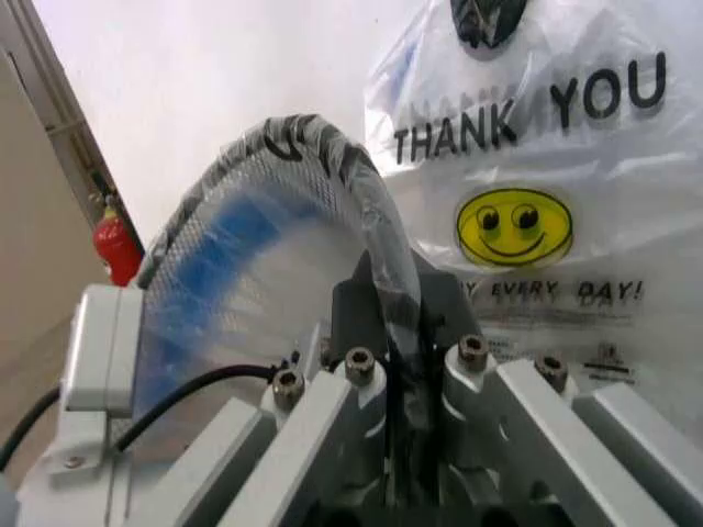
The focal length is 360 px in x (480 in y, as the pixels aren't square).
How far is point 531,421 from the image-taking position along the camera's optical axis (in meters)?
0.067

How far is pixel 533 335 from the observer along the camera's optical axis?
0.387m

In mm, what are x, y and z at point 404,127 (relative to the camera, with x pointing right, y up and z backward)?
(62, 115, -394)

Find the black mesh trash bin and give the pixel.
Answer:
[275, 164]

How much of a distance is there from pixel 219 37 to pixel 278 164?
424 mm

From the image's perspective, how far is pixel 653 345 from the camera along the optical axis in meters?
0.339

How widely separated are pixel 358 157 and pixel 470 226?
0.953 ft

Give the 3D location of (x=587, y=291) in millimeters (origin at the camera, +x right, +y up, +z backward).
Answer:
(233, -18, -345)

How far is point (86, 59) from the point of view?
0.655m

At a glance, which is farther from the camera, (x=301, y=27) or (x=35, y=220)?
(x=35, y=220)

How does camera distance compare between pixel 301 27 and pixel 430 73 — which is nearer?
pixel 430 73

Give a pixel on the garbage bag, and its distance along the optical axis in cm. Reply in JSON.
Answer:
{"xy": [549, 219], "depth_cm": 33.6}

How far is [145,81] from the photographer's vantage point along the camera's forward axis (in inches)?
23.63

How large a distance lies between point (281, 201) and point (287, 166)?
0.059 ft

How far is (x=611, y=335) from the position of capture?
352 mm

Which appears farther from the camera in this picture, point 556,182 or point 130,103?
point 130,103

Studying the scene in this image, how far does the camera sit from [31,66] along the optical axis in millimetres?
3078

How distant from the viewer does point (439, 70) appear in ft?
1.169

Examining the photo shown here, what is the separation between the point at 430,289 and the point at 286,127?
0.261 feet
